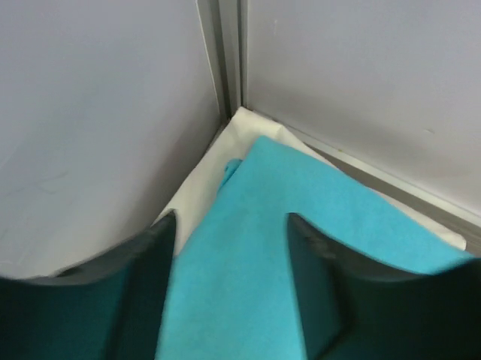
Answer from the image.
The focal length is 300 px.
The picture puts the cloth near (231, 309) at a depth of 24 cm.
